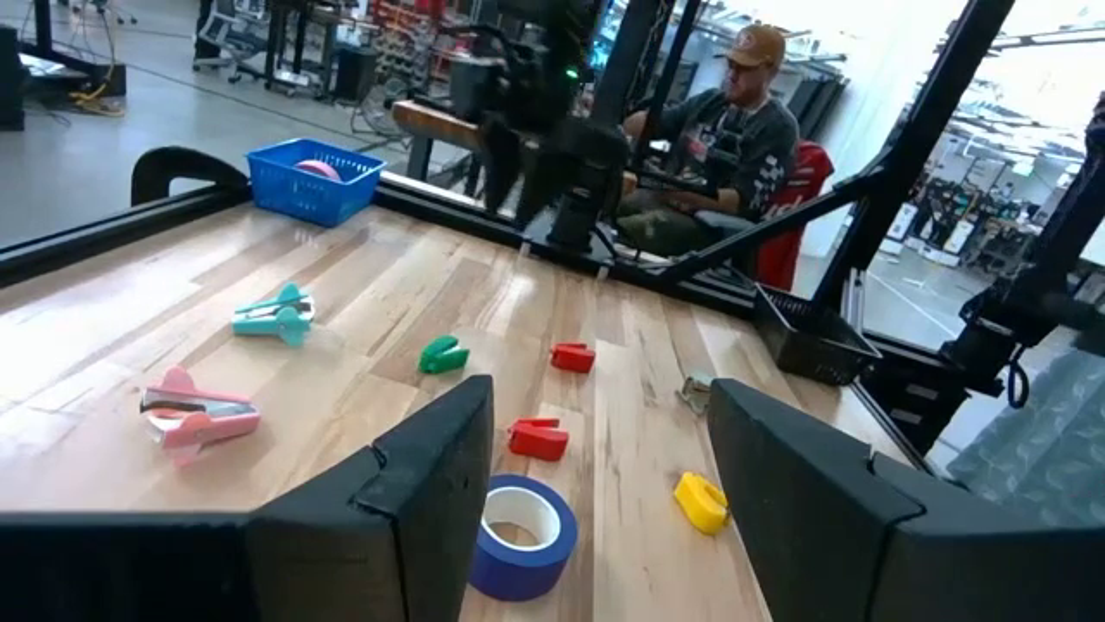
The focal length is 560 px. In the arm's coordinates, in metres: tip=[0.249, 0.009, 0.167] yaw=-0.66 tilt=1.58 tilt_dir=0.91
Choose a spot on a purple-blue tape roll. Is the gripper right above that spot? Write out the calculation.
Purple-blue tape roll: pixel (515, 571)
Spot straight below the gripper: below the picture
Error right in the picture: about 0.014 m
Error up in the picture: about 0.119 m
Picture right, in the arm's axes = (cos(yaw), sin(yaw)) = (cos(-0.66), sin(-0.66)) = (0.790, -0.613)
Picture up, in the arm's axes = (-sin(yaw), cos(yaw)) = (0.613, 0.790)
Move = error right * picture right + error up * picture up = 0.014 * (0.790, -0.613) + 0.119 * (0.613, 0.790) = (0.084, 0.085) m
Goal = tip + move = (0.249, 0.009) + (0.084, 0.085) = (0.333, 0.094) m
Length of the move = sqrt(0.084^2 + 0.085^2) = 0.120 m
Lined up (within 0.02 m)? 0.120 >= 0.02, so no
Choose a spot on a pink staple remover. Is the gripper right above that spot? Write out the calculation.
Pink staple remover: pixel (194, 415)
Spot straight below the gripper: below the picture
Error right in the picture: about -0.173 m
Error up in the picture: about 0.171 m
Picture right, in the arm's axes = (cos(yaw), sin(yaw)) = (cos(-0.66), sin(-0.66)) = (0.790, -0.613)
Picture up, in the arm's axes = (-sin(yaw), cos(yaw)) = (0.613, 0.790)
Move = error right * picture right + error up * picture up = -0.173 * (0.790, -0.613) + 0.171 * (0.613, 0.790) = (-0.032, 0.241) m
Goal = tip + move = (0.249, 0.009) + (-0.032, 0.241) = (0.217, 0.250) m
Length of the move = sqrt((-0.032)^2 + 0.241^2) = 0.243 m
Lined up (within 0.02 m)? 0.243 >= 0.02, so no
